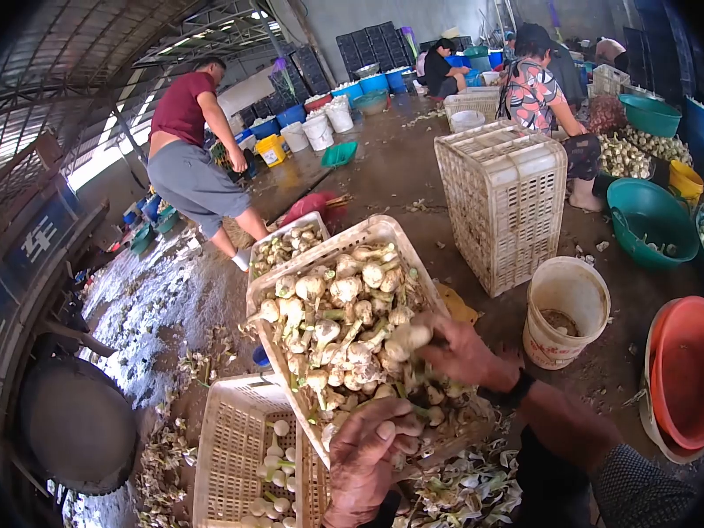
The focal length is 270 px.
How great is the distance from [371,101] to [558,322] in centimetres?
436.6

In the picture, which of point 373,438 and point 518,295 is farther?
point 518,295

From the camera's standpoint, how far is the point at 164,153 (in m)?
1.05

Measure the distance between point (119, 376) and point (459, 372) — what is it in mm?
2629

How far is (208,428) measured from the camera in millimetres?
615

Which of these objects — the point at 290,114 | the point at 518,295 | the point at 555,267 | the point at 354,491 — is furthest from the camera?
the point at 290,114

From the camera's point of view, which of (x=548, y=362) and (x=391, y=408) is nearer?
(x=391, y=408)

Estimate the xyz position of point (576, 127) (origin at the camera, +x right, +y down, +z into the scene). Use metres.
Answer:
(1.010, -0.631, 0.782)

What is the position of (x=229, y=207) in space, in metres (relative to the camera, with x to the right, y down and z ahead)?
(-0.674, -0.317, 1.356)

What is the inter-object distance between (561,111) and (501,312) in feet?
2.98

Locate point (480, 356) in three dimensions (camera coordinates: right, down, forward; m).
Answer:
(0.167, 0.119, 0.307)

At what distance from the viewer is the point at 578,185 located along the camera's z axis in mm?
934

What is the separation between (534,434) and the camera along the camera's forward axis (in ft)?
0.83

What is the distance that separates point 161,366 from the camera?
1377 mm

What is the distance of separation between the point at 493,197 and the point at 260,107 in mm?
8208

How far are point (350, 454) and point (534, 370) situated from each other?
29.75 inches

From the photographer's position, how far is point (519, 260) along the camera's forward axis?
0.80m

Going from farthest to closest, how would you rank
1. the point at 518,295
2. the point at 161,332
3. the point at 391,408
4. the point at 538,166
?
1. the point at 161,332
2. the point at 518,295
3. the point at 538,166
4. the point at 391,408

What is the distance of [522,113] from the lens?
0.85m

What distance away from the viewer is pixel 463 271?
1.06 meters

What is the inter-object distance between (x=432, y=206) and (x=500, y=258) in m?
0.79

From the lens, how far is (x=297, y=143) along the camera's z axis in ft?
12.73

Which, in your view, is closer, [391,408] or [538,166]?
[391,408]
